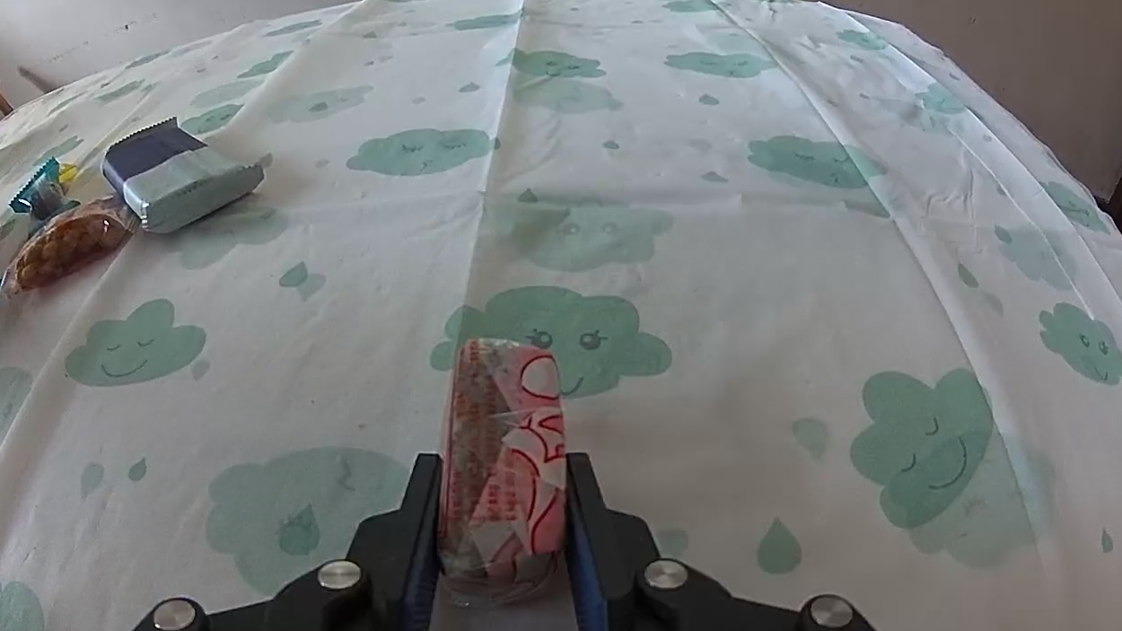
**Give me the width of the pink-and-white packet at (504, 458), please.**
2.3 cm wide.

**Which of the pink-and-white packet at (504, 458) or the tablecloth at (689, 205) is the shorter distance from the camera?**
I'd say the pink-and-white packet.

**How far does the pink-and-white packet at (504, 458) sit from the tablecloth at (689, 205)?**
Approximately 14.1 cm.

